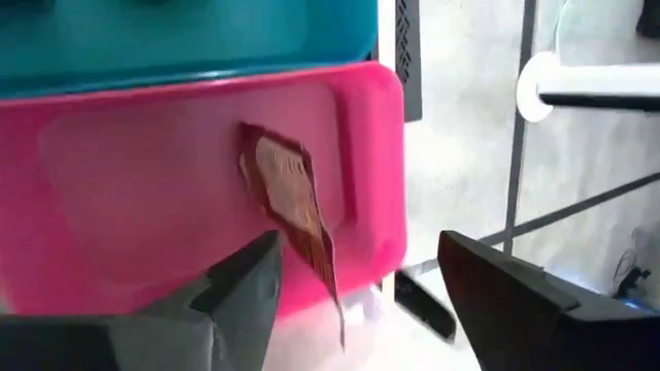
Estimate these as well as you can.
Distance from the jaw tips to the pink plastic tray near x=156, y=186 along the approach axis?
Still 8.5 centimeters.
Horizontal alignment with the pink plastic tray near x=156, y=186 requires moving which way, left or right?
Hmm, left.
